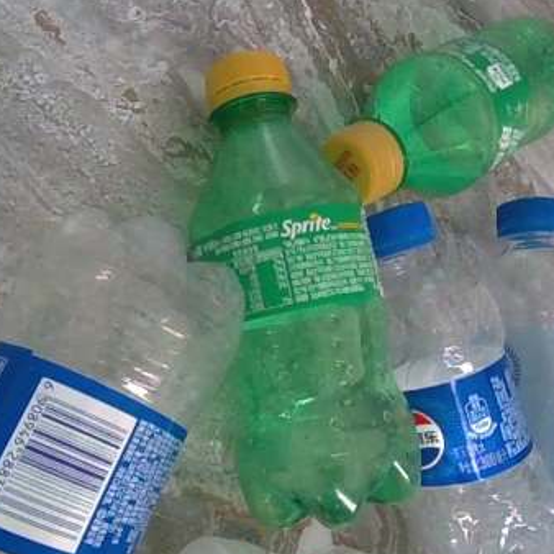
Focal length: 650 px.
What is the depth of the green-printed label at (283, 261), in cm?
19.9
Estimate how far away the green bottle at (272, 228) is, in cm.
21.2
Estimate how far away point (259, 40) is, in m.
0.263
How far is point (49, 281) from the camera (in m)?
0.159
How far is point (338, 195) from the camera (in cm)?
20.5
